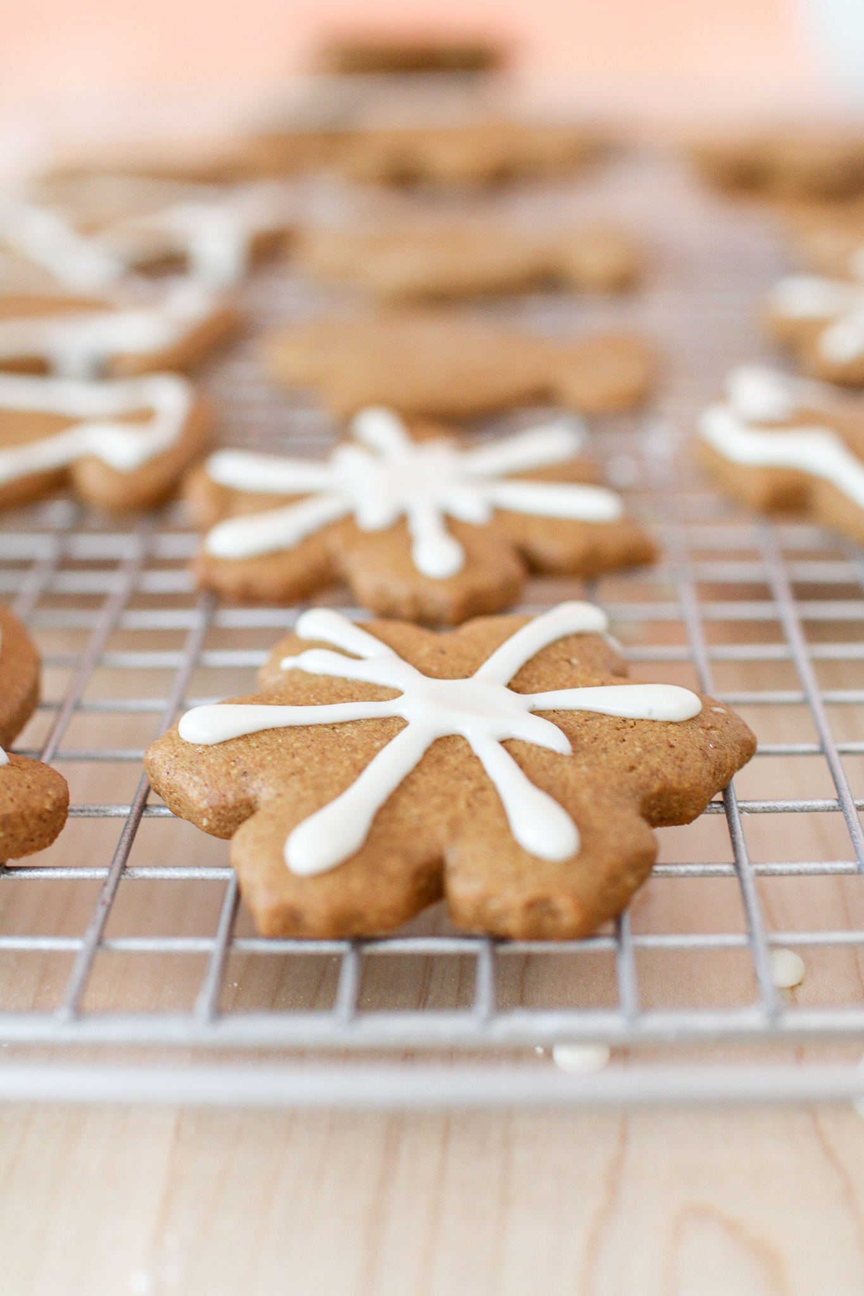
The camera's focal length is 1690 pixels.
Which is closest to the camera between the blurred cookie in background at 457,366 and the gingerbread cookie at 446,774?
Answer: The gingerbread cookie.
